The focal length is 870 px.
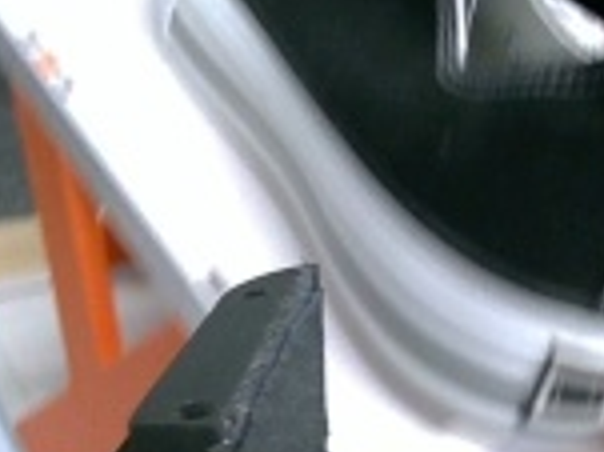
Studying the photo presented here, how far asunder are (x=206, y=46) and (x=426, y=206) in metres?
0.096

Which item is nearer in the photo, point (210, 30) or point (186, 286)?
point (186, 286)

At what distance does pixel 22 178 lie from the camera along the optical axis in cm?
164.4

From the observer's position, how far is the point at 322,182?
0.196 metres

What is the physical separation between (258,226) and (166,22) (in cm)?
8.7

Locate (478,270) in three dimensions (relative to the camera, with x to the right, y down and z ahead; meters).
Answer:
(0.034, 0.008, 0.163)

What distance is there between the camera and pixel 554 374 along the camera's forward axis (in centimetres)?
15.5

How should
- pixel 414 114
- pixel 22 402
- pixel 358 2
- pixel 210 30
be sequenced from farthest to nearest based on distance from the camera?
pixel 22 402, pixel 210 30, pixel 358 2, pixel 414 114

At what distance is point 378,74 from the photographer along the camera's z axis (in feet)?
0.646

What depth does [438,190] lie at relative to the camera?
174mm

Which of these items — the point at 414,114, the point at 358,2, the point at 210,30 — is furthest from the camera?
the point at 210,30

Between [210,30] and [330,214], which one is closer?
[330,214]

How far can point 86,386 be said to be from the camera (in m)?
0.262

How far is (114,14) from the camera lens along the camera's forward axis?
0.273 meters

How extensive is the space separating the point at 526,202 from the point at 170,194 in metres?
0.085

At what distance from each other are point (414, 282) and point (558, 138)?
0.039m

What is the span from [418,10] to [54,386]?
0.238m

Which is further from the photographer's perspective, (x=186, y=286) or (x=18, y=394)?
(x=18, y=394)

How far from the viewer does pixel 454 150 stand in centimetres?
17.3

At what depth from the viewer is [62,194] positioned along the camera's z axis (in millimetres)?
243

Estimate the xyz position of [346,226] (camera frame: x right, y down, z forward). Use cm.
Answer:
(1.0, 0.0, 18.6)

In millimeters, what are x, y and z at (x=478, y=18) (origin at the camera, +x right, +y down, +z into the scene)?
(41, -48, 200)
